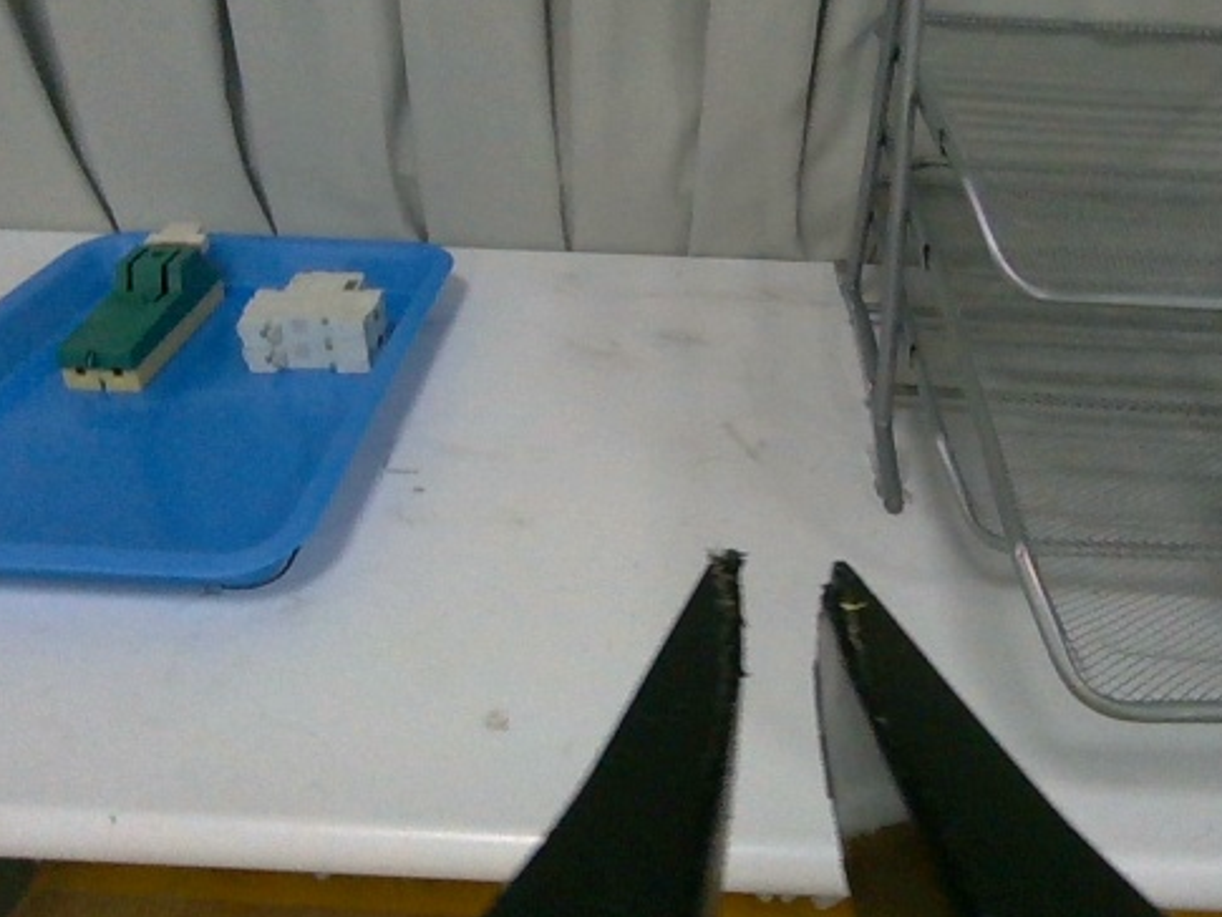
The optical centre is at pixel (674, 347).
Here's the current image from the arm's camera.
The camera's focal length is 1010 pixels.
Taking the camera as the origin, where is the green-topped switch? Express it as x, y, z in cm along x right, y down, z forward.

[-32.2, -2.4, 60.9]

